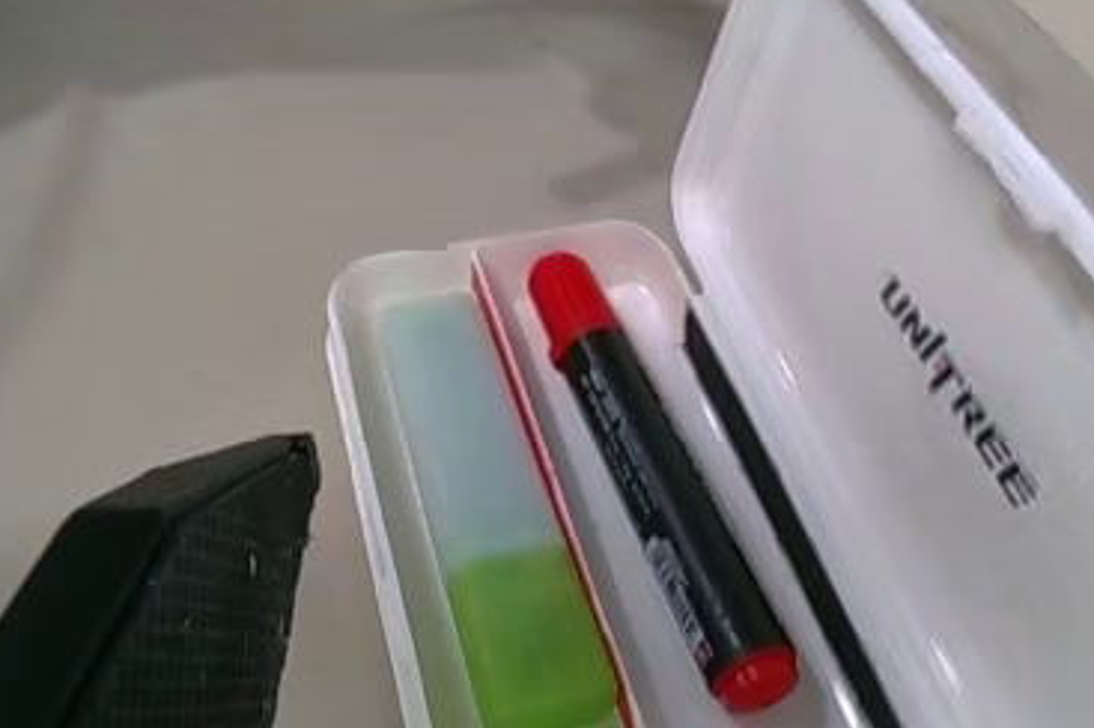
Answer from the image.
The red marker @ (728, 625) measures 1.7cm across.
